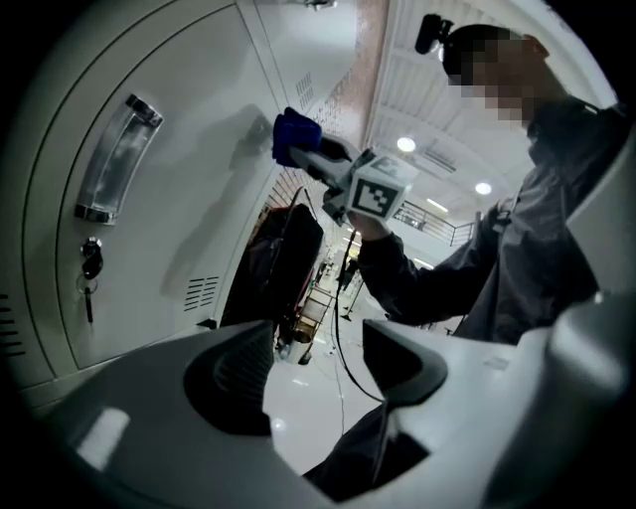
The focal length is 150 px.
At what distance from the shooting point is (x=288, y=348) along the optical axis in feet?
4.084

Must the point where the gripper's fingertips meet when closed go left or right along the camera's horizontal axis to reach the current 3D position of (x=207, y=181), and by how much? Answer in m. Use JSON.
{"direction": "left", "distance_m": 0.149}

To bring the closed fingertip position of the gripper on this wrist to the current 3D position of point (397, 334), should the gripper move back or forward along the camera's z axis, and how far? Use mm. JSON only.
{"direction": "back", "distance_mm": 47}

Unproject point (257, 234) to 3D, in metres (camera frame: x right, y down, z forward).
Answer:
(-0.443, -0.123, 1.027)

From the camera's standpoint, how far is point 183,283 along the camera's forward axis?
0.168 metres

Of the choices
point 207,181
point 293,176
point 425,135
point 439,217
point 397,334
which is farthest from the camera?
point 439,217

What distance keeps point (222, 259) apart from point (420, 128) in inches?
227.00

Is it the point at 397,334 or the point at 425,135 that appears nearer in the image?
the point at 397,334

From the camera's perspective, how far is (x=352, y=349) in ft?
6.608

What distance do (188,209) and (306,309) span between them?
1.689 meters

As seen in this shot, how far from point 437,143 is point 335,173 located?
19.163 feet

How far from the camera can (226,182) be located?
0.182 meters

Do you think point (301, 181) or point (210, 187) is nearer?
point (210, 187)

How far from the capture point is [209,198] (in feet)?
0.548

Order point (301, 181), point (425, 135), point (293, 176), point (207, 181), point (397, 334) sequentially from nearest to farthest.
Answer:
1. point (397, 334)
2. point (207, 181)
3. point (293, 176)
4. point (301, 181)
5. point (425, 135)

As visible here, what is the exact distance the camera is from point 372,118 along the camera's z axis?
361.3 cm

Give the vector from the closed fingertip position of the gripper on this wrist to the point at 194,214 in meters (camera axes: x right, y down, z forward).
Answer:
(-0.166, -0.100, 0.044)

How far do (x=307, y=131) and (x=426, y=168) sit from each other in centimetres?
601.4

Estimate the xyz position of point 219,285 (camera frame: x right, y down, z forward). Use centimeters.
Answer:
(-19.1, 6.6, 25.1)

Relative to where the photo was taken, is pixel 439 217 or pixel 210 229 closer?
pixel 210 229

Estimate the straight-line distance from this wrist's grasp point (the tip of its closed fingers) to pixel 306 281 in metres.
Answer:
1.000

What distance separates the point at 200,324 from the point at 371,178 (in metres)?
0.366

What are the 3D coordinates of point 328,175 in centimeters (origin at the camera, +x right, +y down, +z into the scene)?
(1.3, -10.9, 20.1)

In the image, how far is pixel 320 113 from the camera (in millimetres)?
1157

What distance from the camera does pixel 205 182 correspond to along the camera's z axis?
0.495 ft

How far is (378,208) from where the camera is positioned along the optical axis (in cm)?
19.5

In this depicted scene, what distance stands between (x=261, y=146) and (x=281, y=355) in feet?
5.137
